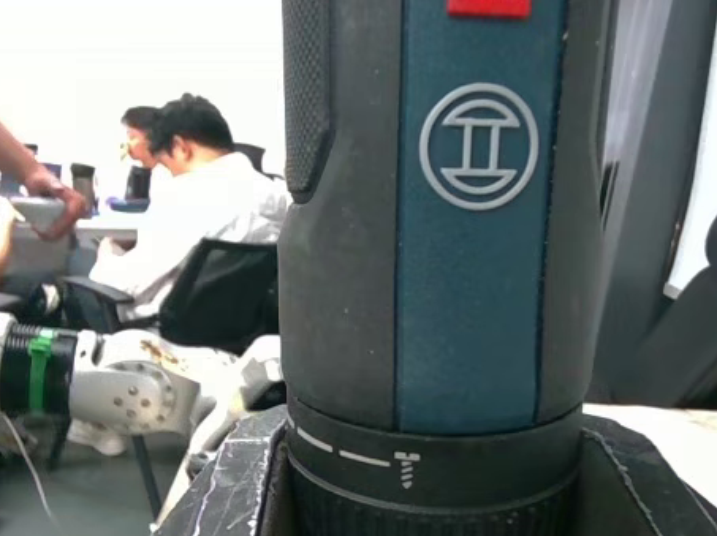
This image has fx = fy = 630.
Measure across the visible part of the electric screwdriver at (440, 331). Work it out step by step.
Physical size ≈ 3.7 cm
Opposite edges: (283, 330), (594, 333)
Size in pixels = √((594 - 283)² + (333 - 330)²) = 311 px
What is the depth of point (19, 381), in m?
0.373
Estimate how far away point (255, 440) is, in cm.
8.1
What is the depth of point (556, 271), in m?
0.067
